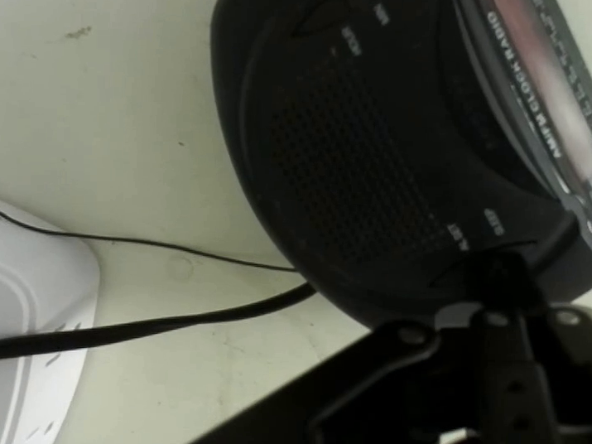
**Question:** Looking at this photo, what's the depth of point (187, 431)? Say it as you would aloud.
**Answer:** twenty-six centimetres

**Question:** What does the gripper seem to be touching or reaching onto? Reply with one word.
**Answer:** Radio

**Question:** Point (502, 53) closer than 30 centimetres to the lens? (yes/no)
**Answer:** yes

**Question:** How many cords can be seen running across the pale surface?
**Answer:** Two cords run across it.

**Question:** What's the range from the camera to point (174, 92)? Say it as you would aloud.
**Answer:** twenty-two centimetres

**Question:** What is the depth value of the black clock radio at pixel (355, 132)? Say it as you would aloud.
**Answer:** sixteen centimetres

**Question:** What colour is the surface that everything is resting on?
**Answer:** It is a pale off-white colour.

